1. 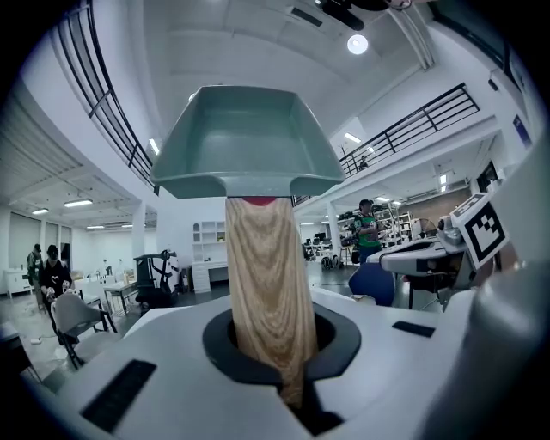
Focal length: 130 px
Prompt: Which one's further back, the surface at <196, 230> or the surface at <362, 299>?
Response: surface at <196, 230>

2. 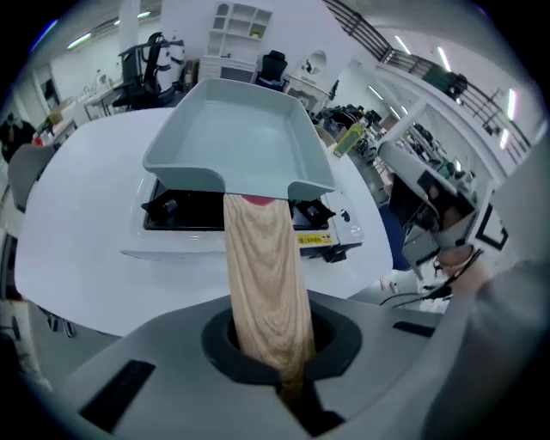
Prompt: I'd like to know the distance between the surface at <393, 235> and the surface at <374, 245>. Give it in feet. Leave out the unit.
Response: 1.9

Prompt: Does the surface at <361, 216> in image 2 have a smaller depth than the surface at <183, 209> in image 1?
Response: yes

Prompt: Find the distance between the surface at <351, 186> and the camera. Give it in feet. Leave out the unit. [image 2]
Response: 1.3

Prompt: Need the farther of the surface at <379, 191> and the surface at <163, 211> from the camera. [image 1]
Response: surface at <379, 191>

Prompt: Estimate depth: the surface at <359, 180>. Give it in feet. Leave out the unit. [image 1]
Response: 10.7

